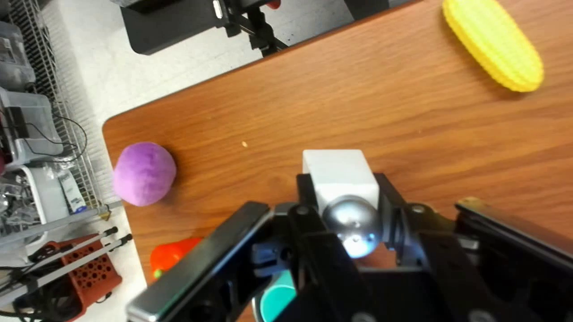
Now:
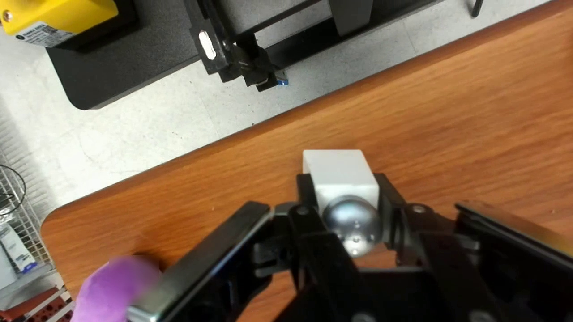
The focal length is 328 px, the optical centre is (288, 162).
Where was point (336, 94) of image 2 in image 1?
[294, 45]
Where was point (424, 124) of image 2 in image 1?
[345, 67]
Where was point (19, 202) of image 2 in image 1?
[79, 153]
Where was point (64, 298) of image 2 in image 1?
[103, 243]
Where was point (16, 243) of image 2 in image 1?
[73, 188]
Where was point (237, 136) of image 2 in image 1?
[230, 71]
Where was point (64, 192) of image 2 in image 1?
hidden
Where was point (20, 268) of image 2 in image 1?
[73, 209]
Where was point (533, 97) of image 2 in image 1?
[412, 52]
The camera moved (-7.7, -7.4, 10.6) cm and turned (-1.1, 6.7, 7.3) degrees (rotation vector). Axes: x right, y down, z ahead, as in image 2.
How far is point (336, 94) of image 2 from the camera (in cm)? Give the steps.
Same point in image 1: (294, 45)
Lens distortion: small
Without the rotation = (294, 45) rotated by (1.1, -6.7, -7.3) degrees = (240, 40)
Disparity in x = 240 - 336 = -96 px
Pixels from centre = 240 - 288 = -48 px
Depth = (focal length * move right - pixels from centre * move ahead) / disparity = (328 * (-7.7) - (-48) * 10.6) / (-96) = (-2525.6 - (-508.8)) / (-96) = -2016.8 / (-96) = 21.0 cm
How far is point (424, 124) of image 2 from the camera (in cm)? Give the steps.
Same point in image 1: (345, 67)
Lens distortion: small
Without the rotation = (345, 67) rotated by (1.1, -6.7, -7.3) degrees = (294, 57)
Disparity in x = 294 - 424 = -130 px
Pixels from centre = 294 - 288 = 6 px
Depth = (focal length * move right - pixels from centre * move ahead) / disparity = (328 * (-7.7) - 6 * 10.6) / (-130) = (-2525.6 - 63.6) / (-130) = -2589.2 / (-130) = 19.9 cm
